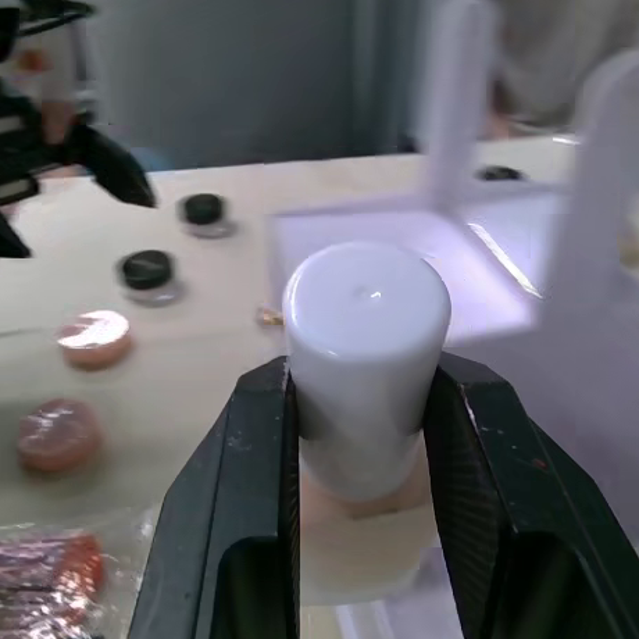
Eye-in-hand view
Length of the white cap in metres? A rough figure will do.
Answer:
0.05
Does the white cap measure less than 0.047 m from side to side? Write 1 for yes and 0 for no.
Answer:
1
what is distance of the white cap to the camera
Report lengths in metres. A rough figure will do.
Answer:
0.08
